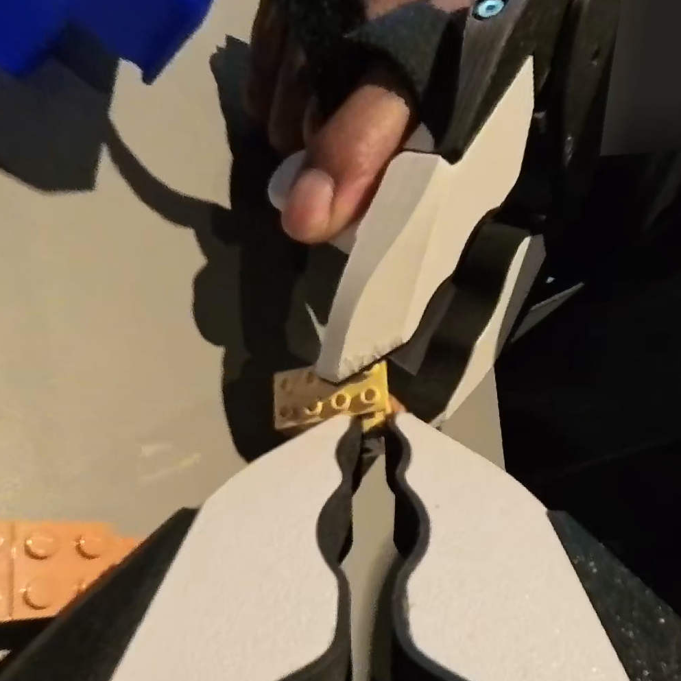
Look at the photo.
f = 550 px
> distance the surface at (269,359) and the surface at (2,488)
Reply in plain English.
The surface at (269,359) and the surface at (2,488) sit about 9.1 cm from each other.
> Which is farther away in this picture, the surface at (269,359) or the surface at (399,304)? Reply in plain English.
Of the surface at (269,359) and the surface at (399,304), the camera is farther from the surface at (269,359).
> Can you see whether the surface at (30,161) or the surface at (97,525) is farther from the camera? Reply in plain English.
Between the surface at (30,161) and the surface at (97,525), the one lying at greater depth is the surface at (30,161).
> How far from the camera would you say the surface at (283,631) is? Reply in plain English.
The surface at (283,631) appears at a camera distance of 6.6 cm.
